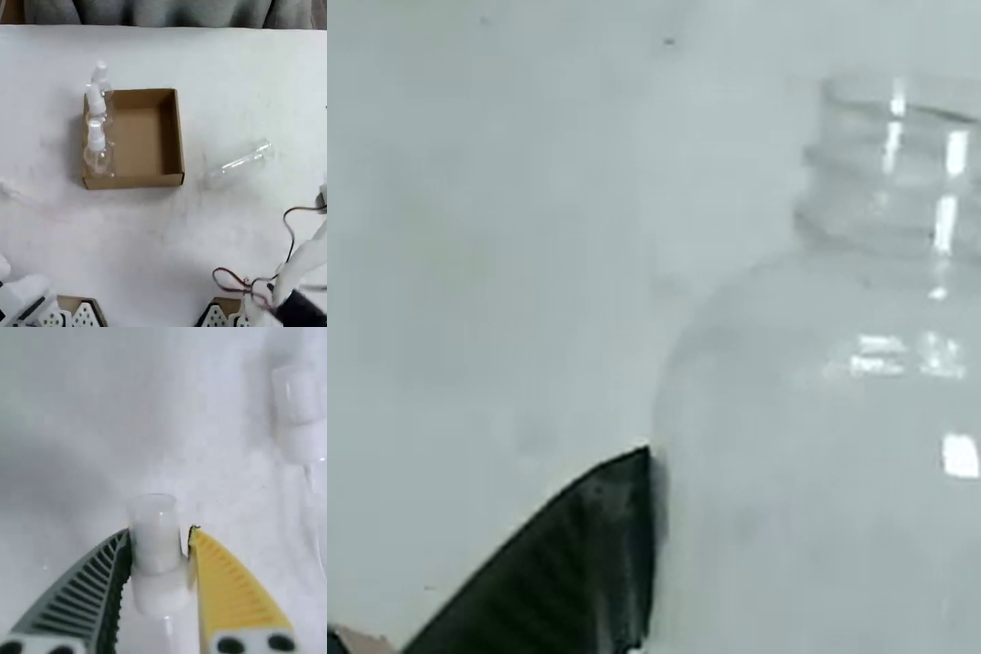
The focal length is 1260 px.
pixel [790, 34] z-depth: 8.8 in
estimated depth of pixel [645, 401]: 9.6 in
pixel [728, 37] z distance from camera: 8.8 in
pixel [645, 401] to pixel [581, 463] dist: 0.7 in
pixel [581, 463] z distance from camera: 9.8 in
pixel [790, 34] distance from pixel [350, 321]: 3.7 in
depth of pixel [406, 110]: 9.0 in
